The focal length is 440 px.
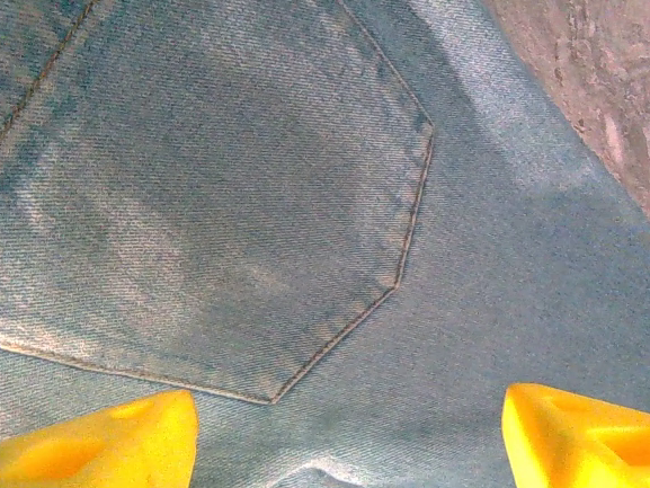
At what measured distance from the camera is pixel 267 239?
18.6 cm

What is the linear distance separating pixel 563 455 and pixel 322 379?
0.145 m

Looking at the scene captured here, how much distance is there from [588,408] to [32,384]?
0.561ft

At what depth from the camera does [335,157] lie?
0.195 metres

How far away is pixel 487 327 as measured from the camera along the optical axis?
0.242 m

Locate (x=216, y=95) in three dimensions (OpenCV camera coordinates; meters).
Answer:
(-0.043, -0.059, 0.177)

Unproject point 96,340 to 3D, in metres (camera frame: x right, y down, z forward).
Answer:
(-0.084, 0.036, 0.164)

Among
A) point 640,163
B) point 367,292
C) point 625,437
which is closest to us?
point 625,437

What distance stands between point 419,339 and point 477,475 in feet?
0.305

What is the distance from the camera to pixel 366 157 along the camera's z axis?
0.654 feet

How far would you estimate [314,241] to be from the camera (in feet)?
0.641

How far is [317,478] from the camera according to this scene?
208 mm

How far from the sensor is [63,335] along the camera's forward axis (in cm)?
15.9

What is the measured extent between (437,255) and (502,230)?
46 millimetres

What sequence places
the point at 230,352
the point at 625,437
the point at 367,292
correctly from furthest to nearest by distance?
the point at 367,292 > the point at 230,352 > the point at 625,437

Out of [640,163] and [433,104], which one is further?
[640,163]

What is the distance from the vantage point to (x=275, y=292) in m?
0.190

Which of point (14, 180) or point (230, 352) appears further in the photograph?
point (230, 352)

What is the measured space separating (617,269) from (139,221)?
29.3 centimetres

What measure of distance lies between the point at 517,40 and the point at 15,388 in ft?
0.933

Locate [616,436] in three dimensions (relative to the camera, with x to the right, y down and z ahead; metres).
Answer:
(0.046, 0.030, 0.067)

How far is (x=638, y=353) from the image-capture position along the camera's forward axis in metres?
0.303

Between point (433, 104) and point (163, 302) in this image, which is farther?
point (433, 104)
